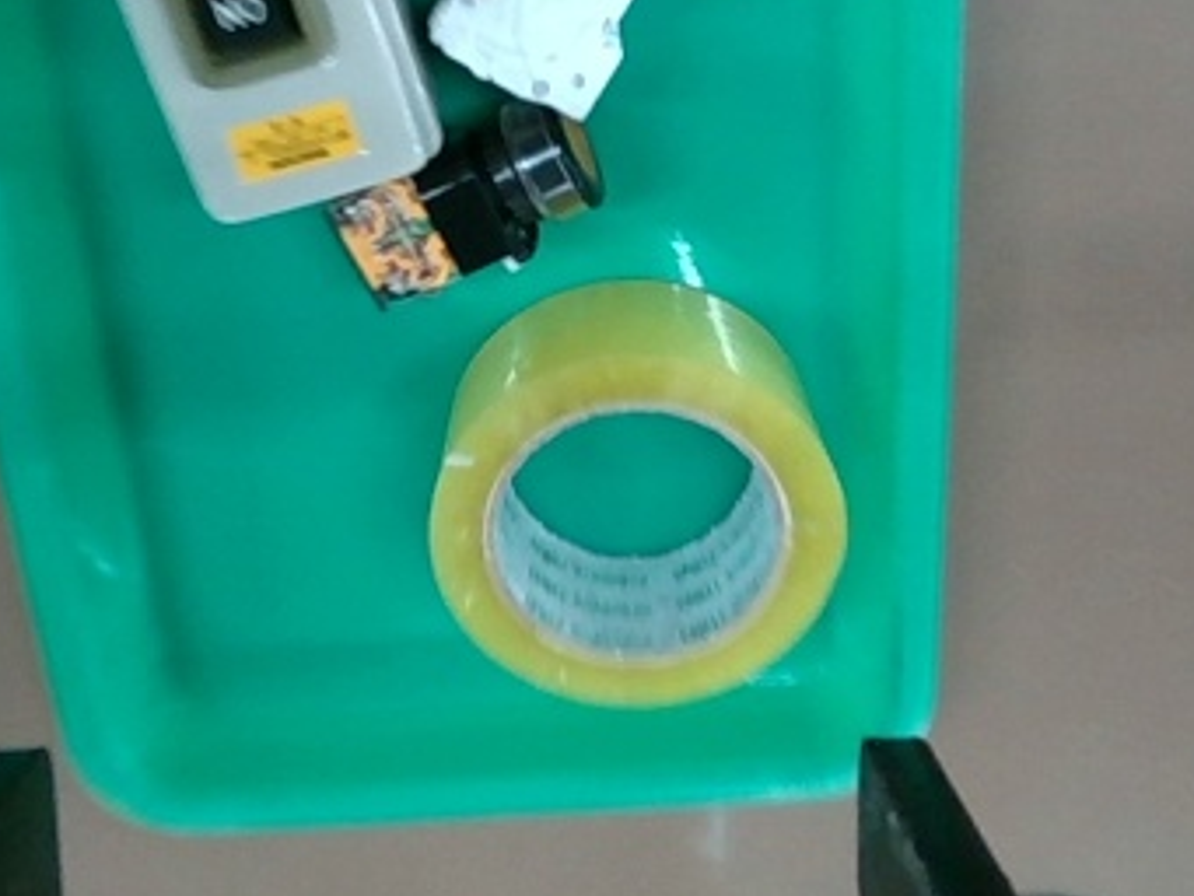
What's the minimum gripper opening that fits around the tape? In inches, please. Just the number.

4.2

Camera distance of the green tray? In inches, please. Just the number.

15.9

